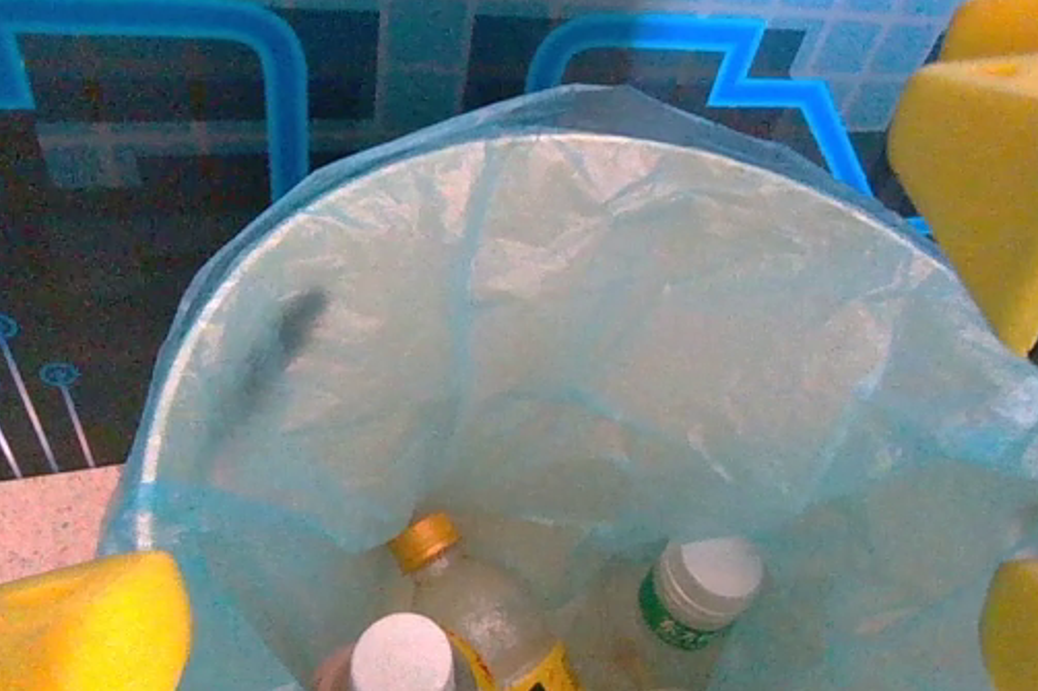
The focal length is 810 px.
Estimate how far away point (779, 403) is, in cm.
31.1
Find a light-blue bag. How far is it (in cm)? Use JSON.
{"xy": [580, 318], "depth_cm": 31.9}
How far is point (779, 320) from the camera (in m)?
0.305
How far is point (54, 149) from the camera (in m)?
0.325
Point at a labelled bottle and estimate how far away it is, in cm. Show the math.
Location: (644, 632)
Edge pixels: (646, 570), (705, 688)
Apparent span = sqrt((705 - 646)^2 + (688 - 570)^2) = 132 px
Actual span: about 6.1 cm
Depth = focal length * actual span / apparent span = 810 * 6.1 / 132 = 37.4 cm
